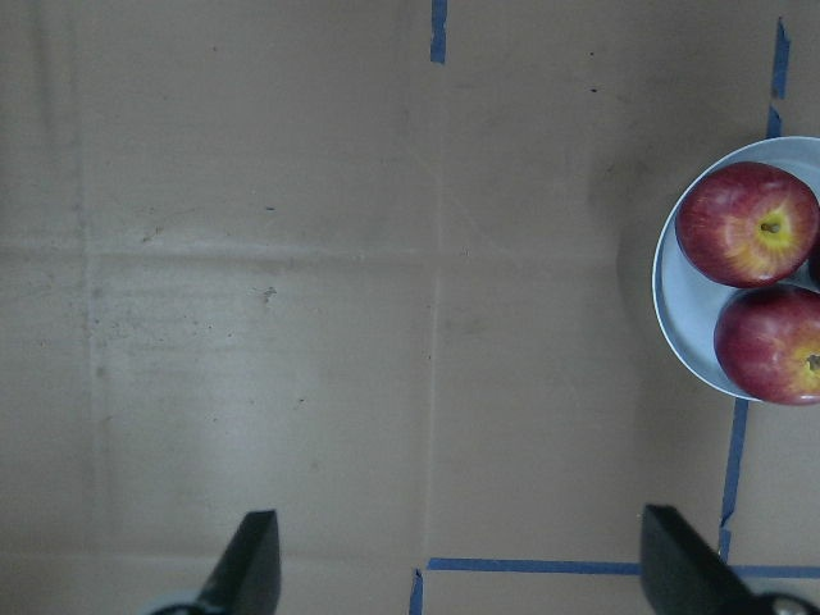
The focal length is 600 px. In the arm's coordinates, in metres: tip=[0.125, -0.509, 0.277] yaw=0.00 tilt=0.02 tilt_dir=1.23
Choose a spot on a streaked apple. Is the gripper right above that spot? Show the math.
Streaked apple: pixel (747, 223)
Spot straight below the gripper: (430, 354)
Error right in the image ≈ 0.190 m
Error up in the image ≈ 0.086 m
Image right, in the arm's axes = (cos(yaw), sin(yaw)) = (cos(0.00), sin(0.00)) = (1.000, 0.000)
Image up, in the arm's axes = (-sin(yaw), cos(yaw)) = (0.000, 1.000)
Move = error right × image right + error up × image up = 0.190 × (1.000, 0.000) + 0.086 × (0.000, 1.000) = (0.190, 0.086) m
Goal = tip + move = (0.125, -0.509) + (0.190, 0.086) = (0.315, -0.423) m
Length of the move = √(0.190² + 0.086²) = 0.209 m
Lined up (within 0.02 m)? 0.209 ≥ 0.02, so no
